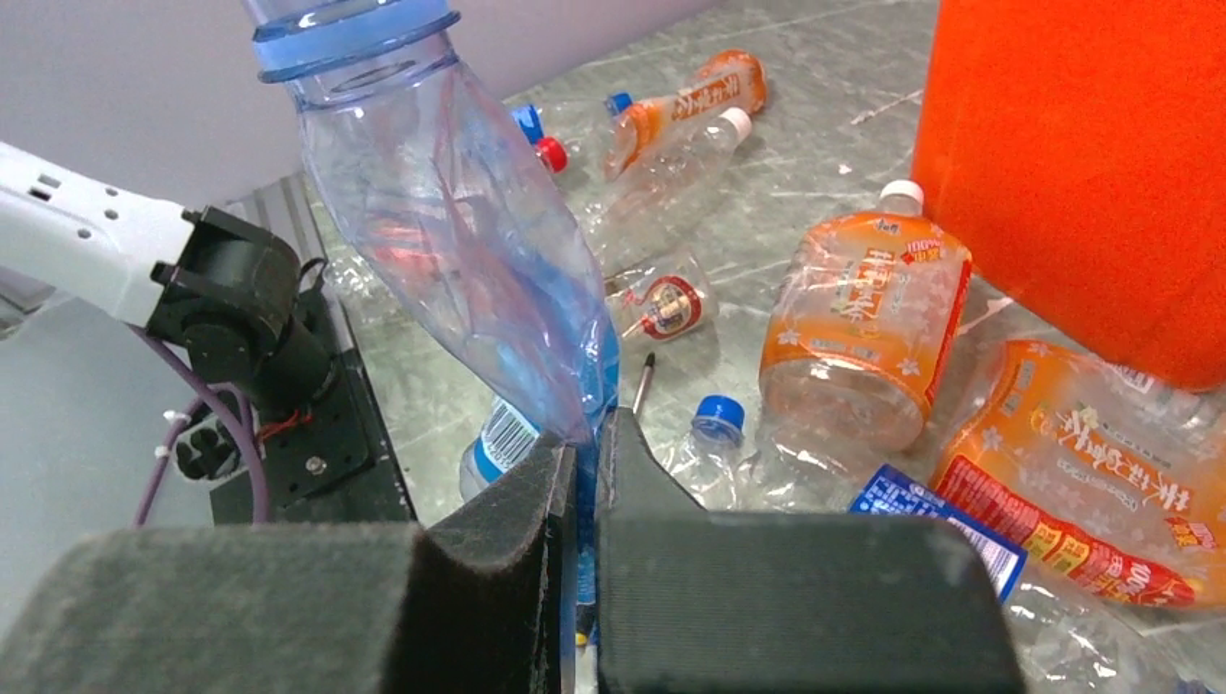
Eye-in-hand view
- If an object at the centre and the bottle near (x=866, y=314) were listed from right to left, would the bottle near (x=866, y=314) be listed after or before the centre object?
- before
- Where should a robot be, right or left of the bottle near (x=866, y=314), to pull it away from the side edge of the picture it's nearest?
- left
